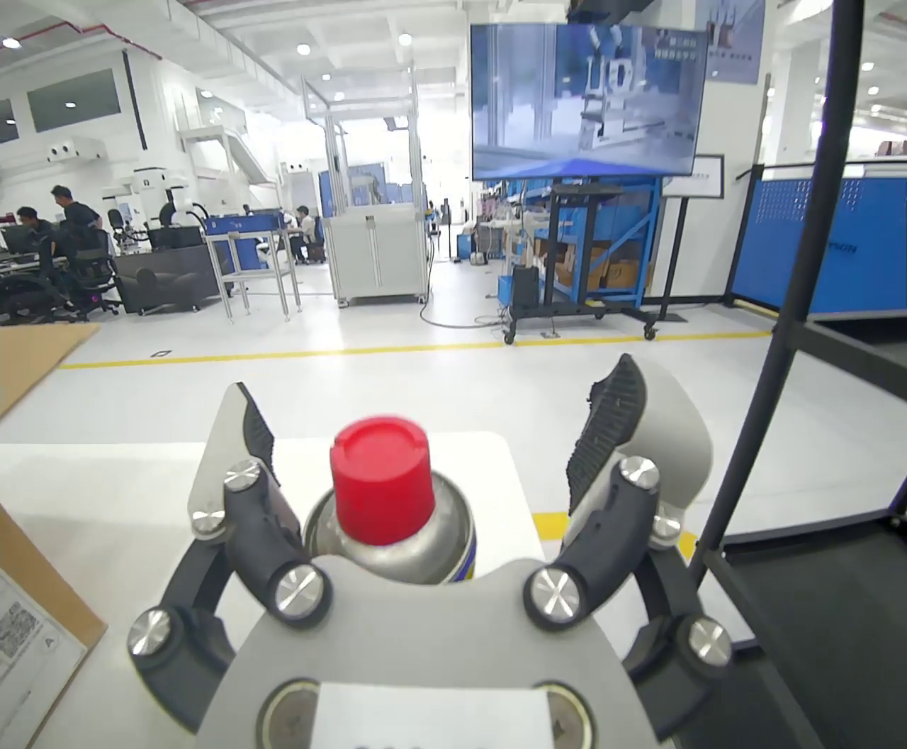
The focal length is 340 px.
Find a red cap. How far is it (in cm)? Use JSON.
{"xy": [379, 459], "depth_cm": 10.9}
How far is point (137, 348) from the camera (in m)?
2.662
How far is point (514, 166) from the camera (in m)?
2.009
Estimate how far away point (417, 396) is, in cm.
174.4
